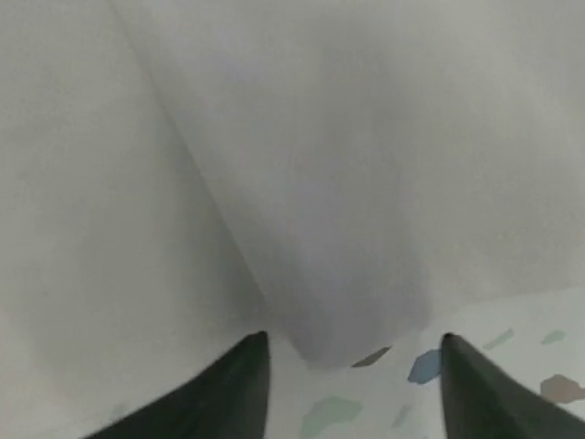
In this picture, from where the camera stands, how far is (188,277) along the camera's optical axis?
154 millimetres

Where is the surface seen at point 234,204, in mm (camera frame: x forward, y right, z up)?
(146, -13, 3)

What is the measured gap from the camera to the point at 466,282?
16.7cm

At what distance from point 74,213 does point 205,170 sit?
3.1 centimetres

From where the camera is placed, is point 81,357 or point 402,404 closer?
point 81,357

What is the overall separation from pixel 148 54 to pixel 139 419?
7.3 centimetres

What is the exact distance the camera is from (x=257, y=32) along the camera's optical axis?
12.8 centimetres

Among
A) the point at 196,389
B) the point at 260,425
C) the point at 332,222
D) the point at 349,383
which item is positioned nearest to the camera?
the point at 196,389

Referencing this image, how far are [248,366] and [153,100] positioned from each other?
59 mm

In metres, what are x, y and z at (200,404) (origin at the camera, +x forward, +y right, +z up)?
(0.097, -0.015, -0.030)

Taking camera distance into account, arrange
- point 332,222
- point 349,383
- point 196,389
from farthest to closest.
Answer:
point 349,383, point 332,222, point 196,389

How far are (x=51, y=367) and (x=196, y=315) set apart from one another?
0.040 metres

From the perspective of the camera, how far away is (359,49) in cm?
13.2

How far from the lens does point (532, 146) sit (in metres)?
0.149

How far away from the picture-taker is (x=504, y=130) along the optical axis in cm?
14.6

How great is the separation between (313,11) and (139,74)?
1.48 inches

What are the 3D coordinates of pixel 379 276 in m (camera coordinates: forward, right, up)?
(0.162, 0.024, -0.015)

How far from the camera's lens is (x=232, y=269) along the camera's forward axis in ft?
0.506

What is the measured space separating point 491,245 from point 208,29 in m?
0.091

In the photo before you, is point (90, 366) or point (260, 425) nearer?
point (260, 425)

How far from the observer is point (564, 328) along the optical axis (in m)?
0.182

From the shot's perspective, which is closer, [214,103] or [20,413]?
[214,103]

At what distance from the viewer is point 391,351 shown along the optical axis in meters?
0.175
